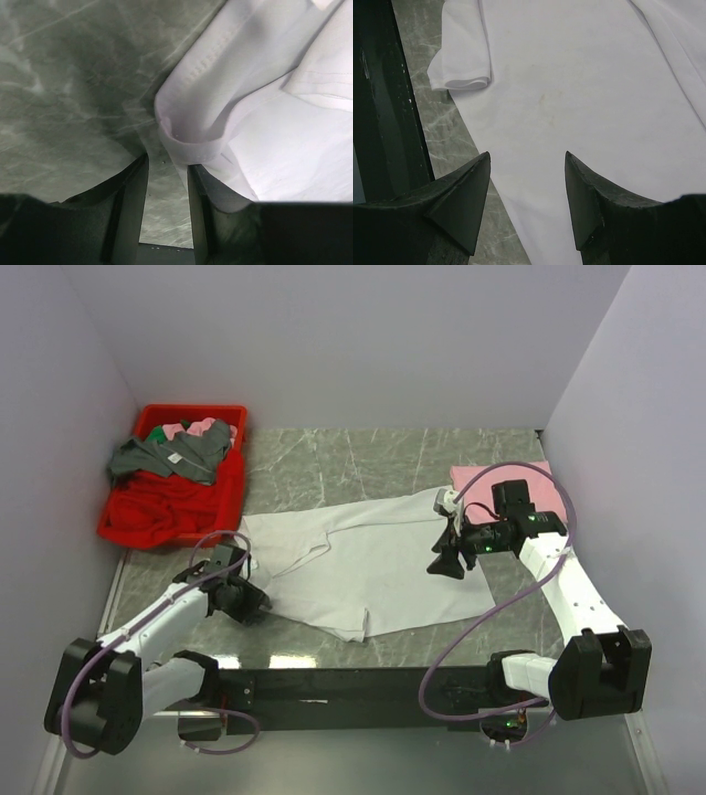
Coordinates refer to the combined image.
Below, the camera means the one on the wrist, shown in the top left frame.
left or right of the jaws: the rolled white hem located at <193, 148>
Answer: Right.
